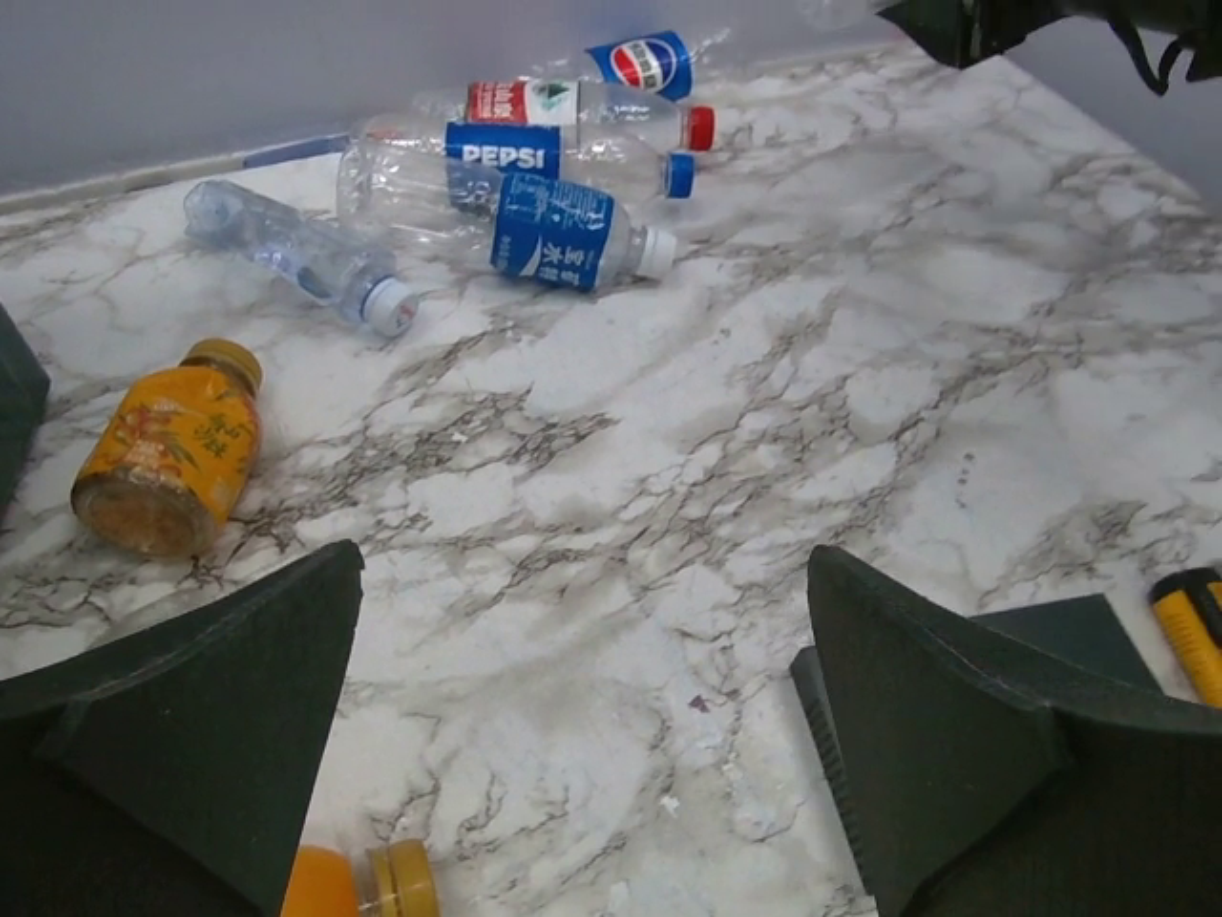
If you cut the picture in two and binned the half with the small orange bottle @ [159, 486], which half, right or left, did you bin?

Left

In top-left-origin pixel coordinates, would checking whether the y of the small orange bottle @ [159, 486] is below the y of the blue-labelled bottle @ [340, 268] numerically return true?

No

